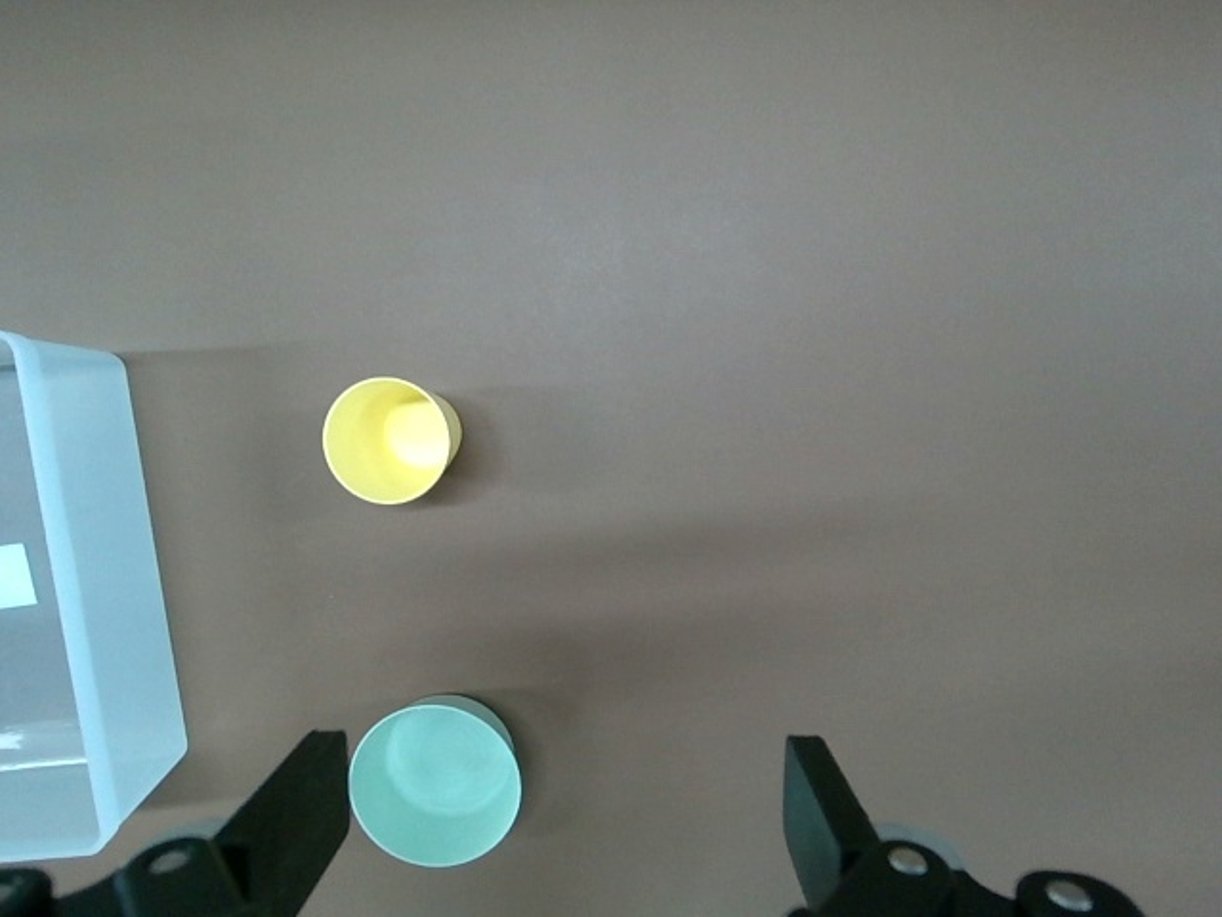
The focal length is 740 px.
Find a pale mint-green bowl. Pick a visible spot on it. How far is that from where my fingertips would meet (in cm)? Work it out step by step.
Where the fingertips would meet: pixel (570, 746), depth ≈ 16.4 cm
Pale mint-green bowl: pixel (434, 778), depth ≈ 56.0 cm
Ahead = object depth − fingertip depth = 56.0 − 16.4 = 39.6 cm
Right of the fingertips ≈ -12.8 cm
Down from the fingertips ≈ 17.5 cm
Total distance = √(ahead² + right² + down²) = √(39.6² + (-12.8)² + 17.5²) = 45.1 cm
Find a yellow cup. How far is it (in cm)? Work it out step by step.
Pixel: (392, 434)
Edge pixels: (361, 498), (414, 386)
Size in pixels = √((414 − 361)² + (498 − 386)²) = 124 px
Physical size ≈ 8.1 cm
Depth = focal length × physical size / size in pixels = 740 × 8.1 / 124 = 48.3 cm
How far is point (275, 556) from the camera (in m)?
0.541
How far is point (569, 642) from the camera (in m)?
0.549
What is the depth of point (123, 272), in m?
0.508
